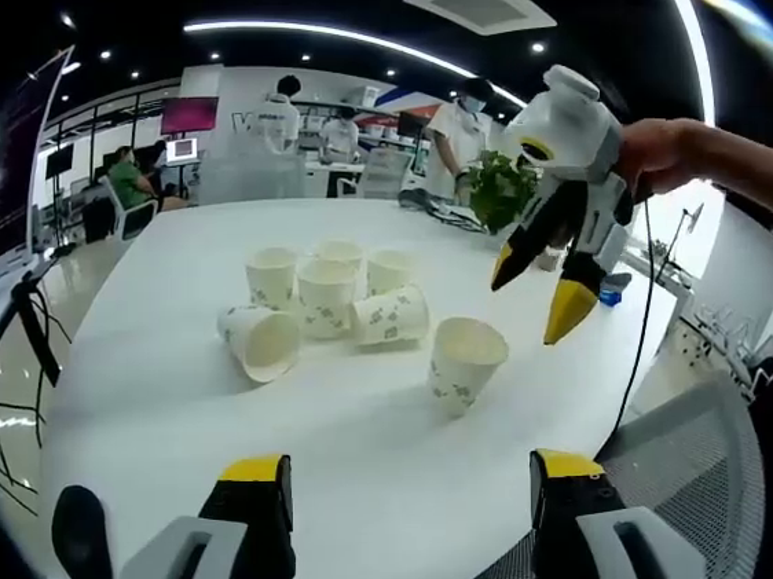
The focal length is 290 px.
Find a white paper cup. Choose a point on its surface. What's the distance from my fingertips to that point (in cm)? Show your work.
Where the fingertips would meet: pixel (402, 430), depth ≈ 12.4 cm
White paper cup: pixel (326, 281), depth ≈ 31.1 cm
Forward = object depth − fingertip depth = 31.1 − 12.4 = 18.7 cm
Right of the fingertips ≈ -8.8 cm
Down from the fingertips ≈ -9.2 cm
Distance = √(forward² + right² + down²) = √(18.7² + (-8.8)² + (-9.2)²) = 22.6 cm
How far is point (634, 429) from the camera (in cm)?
27.3
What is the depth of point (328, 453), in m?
0.223
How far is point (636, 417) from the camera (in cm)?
30.3
